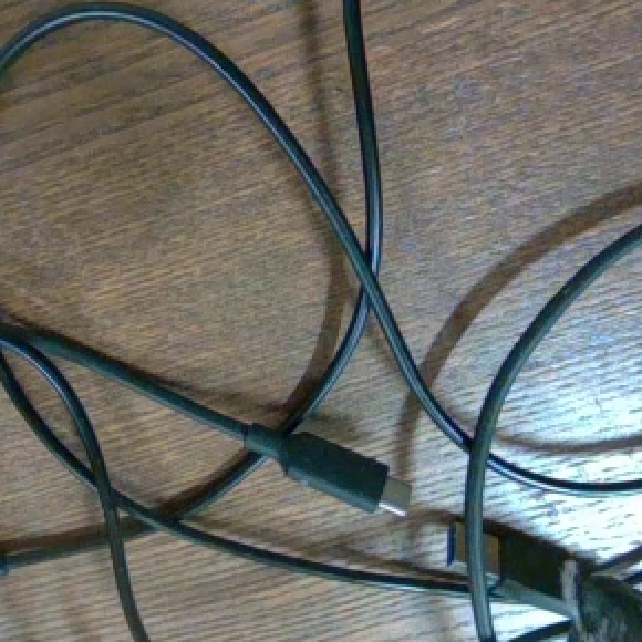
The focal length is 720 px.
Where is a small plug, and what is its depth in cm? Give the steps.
Pixel: (324, 466)
Endpoints: (246, 432), (407, 501)
Size in pixels = √((407 - 246)² + (501 - 432)²) = 175 px
True size ≈ 4.6 cm
Distance from the camera = focal length × true size / size in pixels = 720 × 4.6 / 175 = 18.9 cm
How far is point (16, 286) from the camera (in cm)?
17.5
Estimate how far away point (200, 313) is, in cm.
17.5
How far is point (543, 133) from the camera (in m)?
0.162
